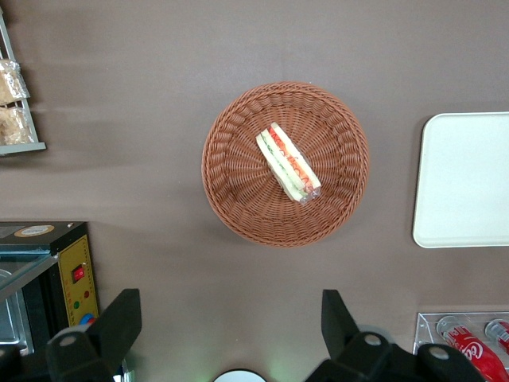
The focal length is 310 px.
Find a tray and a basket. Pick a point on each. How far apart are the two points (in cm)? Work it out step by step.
Tray: at (466, 179), depth ≈ 59.7 cm
Basket: at (231, 199), depth ≈ 58.9 cm
Offset in the image plane ≈ 45.9 cm
Depth offset = 59.7 − 58.9 = 0.8 cm
Distance = √(offset in the image plane² + depth offset²) = √(45.9² + 0.8²) = 45.9 cm
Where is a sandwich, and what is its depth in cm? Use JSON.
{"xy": [287, 163], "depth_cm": 49.8}
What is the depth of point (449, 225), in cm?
62.1
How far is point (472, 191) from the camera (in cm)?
60.3
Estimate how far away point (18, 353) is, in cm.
10.4
